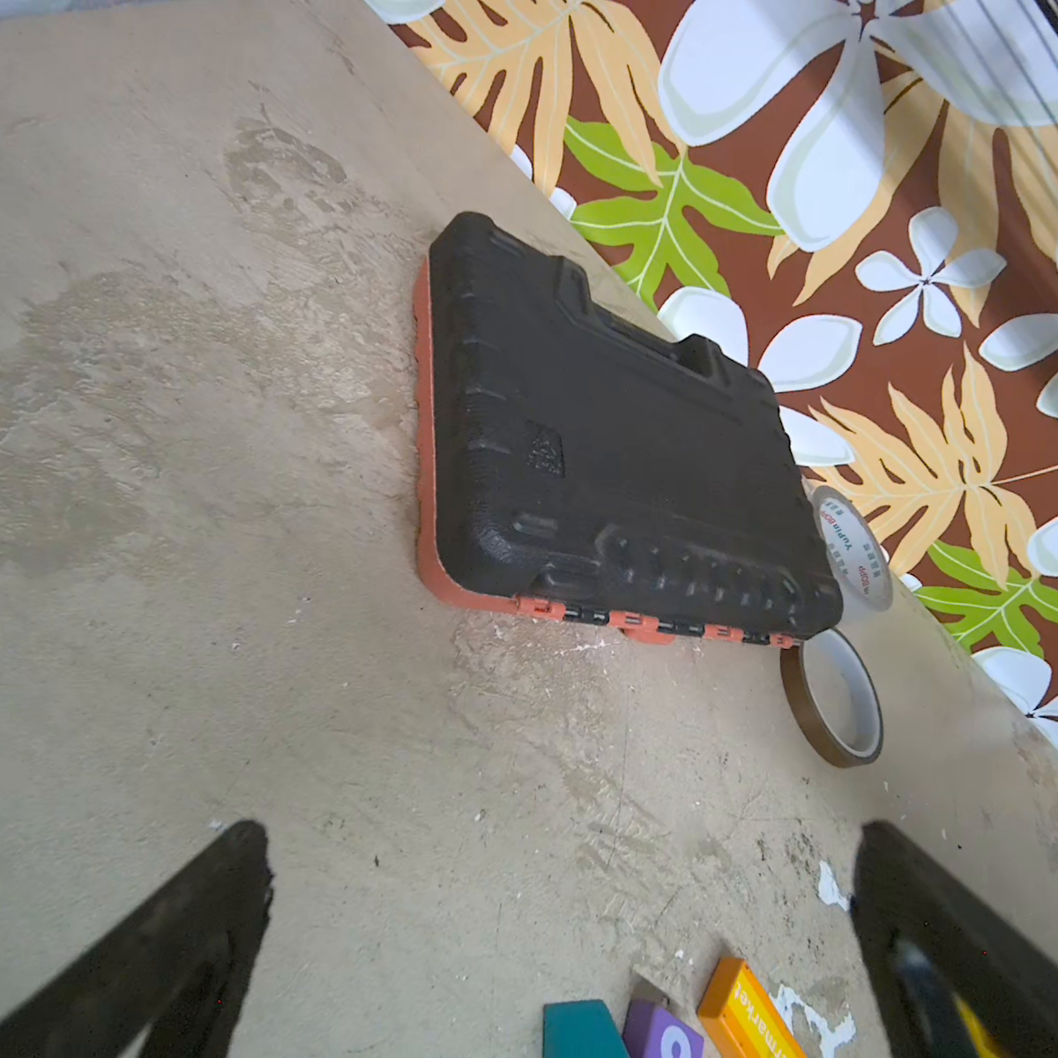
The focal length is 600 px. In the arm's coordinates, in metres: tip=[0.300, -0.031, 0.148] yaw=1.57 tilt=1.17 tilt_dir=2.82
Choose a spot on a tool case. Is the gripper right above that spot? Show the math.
Tool case: pixel (614, 504)
Going straight down, the gripper lands at: (286, 914)
Error right in the picture ≈ 0.091 m
Error up in the picture ≈ 0.149 m
Picture right, in the arm's axes = (cos(yaw), sin(yaw)) = (cos(1.57), sin(1.57)) = (0.001, 1.000)
Picture up, in the arm's axes = (-sin(yaw), cos(yaw)) = (-1.000, 0.001)
Move = error right · picture right + error up · picture up = 0.091 · (0.001, 1.000) + 0.149 · (-1.000, 0.001) = (-0.149, 0.091) m
Goal = tip + move = (0.300, -0.031) + (-0.149, 0.091) = (0.151, 0.060) m
Distance to move = √((-0.149)² + 0.091²) = 0.175 m
Lined up (within 0.02 m)? 0.175 ≥ 0.02, so no
